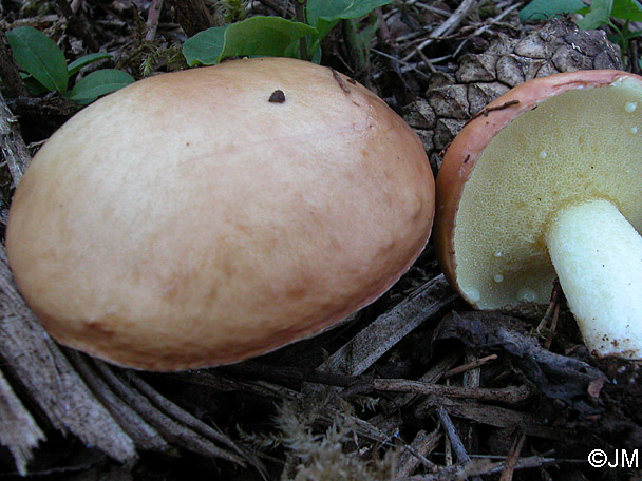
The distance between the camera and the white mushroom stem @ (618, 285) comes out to 6.1 inches.
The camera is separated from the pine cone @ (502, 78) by 7.9 inches.
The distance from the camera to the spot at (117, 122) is 5.5 inches.
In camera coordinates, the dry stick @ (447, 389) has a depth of 6.3 inches.
